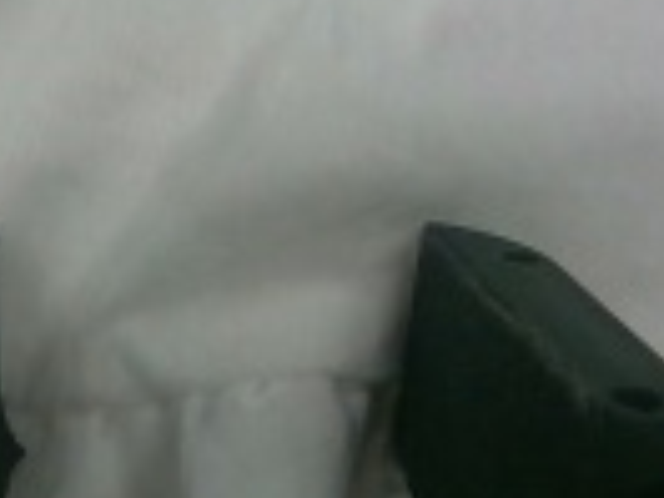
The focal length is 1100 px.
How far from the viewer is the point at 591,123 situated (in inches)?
5.66

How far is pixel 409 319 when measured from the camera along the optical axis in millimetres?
120

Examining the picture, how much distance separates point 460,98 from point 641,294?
0.032m

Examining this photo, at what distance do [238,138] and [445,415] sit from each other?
2.05 inches

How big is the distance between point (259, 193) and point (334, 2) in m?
0.035

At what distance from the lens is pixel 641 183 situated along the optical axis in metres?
0.142

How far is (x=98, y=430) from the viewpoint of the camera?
11.6 centimetres

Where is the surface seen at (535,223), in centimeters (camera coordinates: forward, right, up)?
(13.7, 2.3, 0.3)

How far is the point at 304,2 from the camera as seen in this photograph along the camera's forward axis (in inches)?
6.14

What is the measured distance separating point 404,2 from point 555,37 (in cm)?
2.0

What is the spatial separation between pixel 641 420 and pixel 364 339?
0.158 feet

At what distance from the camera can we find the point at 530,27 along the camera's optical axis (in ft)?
0.500

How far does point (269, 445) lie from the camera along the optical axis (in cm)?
11.3

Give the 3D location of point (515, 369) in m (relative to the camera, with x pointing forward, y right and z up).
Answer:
(0.091, 0.014, -0.010)

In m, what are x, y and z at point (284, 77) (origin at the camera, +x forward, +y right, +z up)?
(0.147, -0.007, 0.023)

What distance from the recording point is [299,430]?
0.114 metres

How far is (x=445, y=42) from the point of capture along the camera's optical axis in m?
0.150
